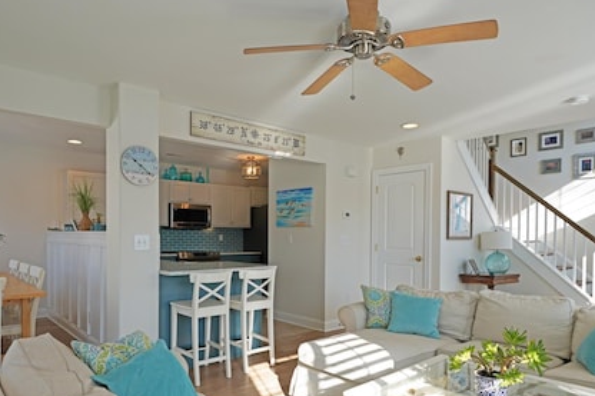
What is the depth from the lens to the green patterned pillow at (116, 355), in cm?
171.3
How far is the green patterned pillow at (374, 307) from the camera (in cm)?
344.1
